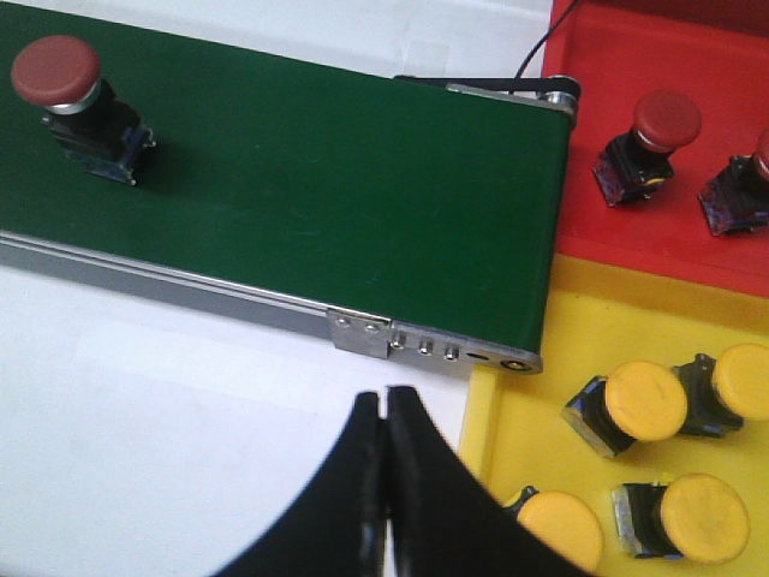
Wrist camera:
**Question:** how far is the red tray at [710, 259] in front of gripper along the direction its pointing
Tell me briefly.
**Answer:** Approx. 0.270 metres.

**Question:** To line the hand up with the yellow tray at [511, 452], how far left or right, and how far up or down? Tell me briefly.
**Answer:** About 0.071 metres to the right and 0.146 metres down.

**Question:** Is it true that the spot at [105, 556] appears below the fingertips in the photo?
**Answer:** Yes.

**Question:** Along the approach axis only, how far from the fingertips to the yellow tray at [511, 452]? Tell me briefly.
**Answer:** Around 0.188 metres forward.

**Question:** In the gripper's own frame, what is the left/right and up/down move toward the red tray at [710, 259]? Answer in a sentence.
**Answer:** The alignment correction needed for the red tray at [710, 259] in gripper coordinates is 0.209 metres to the right and 0.055 metres down.

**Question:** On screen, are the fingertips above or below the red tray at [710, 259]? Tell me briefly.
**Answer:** In the shot, the fingertips are below the red tray at [710, 259].

